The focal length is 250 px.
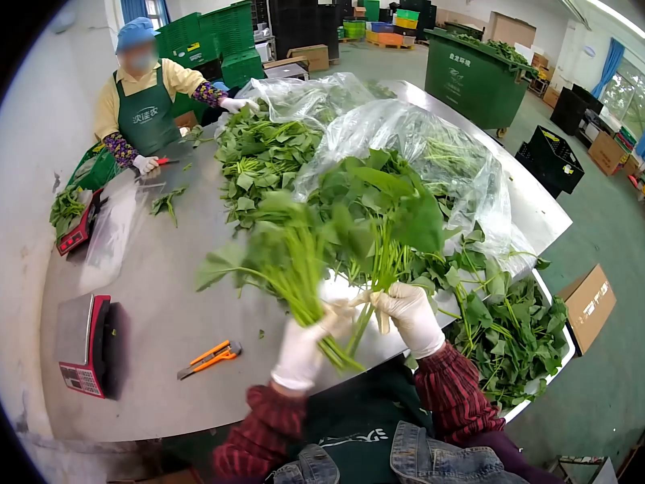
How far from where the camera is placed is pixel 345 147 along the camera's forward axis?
2.307ft

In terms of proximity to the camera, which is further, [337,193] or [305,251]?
[337,193]

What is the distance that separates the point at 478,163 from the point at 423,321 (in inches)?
24.06

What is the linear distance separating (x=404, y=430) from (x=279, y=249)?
0.323 meters

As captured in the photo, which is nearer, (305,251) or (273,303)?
(305,251)

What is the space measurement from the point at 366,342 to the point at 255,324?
25.6 centimetres

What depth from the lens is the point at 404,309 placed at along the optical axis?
30.9 cm

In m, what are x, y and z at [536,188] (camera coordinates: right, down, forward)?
(0.863, -0.238, 0.716)

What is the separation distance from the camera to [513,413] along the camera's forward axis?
413 mm

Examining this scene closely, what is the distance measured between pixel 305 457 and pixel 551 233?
38.75 inches

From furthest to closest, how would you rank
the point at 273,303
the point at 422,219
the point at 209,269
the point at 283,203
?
1. the point at 273,303
2. the point at 283,203
3. the point at 209,269
4. the point at 422,219

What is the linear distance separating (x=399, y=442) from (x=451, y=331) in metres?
0.480

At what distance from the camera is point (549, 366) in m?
0.453

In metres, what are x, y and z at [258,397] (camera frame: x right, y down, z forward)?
(-0.101, 0.226, 0.304)

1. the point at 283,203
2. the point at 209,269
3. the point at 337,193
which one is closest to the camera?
the point at 209,269

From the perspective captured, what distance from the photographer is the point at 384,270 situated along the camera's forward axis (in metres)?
0.299

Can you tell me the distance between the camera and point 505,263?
55.6 cm

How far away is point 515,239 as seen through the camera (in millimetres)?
589

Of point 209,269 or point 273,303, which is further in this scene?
point 273,303

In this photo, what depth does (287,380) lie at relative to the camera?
0.297 meters

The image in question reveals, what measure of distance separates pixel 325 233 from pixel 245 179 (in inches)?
15.18

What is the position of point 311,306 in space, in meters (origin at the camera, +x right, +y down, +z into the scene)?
(-0.017, 0.092, 0.346)

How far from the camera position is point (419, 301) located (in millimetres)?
314
